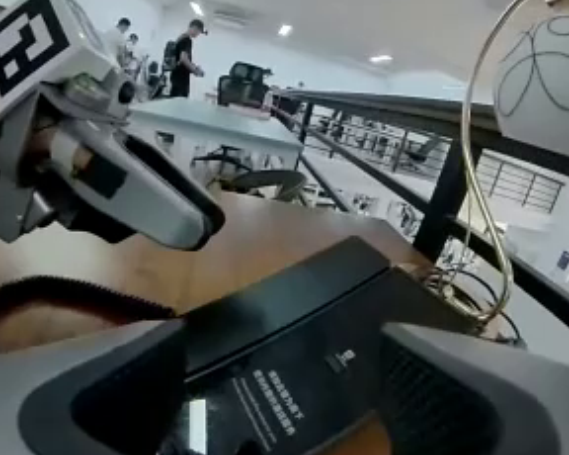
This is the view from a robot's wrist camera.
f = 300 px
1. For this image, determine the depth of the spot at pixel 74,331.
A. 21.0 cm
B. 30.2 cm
A
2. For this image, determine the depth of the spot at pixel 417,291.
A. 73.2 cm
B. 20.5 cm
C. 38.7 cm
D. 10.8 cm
B
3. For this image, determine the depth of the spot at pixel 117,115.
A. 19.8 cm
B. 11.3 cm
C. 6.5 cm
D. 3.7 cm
A
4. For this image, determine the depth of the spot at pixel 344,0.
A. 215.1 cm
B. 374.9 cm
B
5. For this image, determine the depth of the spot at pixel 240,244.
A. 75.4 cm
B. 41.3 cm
B
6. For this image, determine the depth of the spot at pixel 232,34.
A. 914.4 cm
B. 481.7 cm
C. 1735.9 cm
B
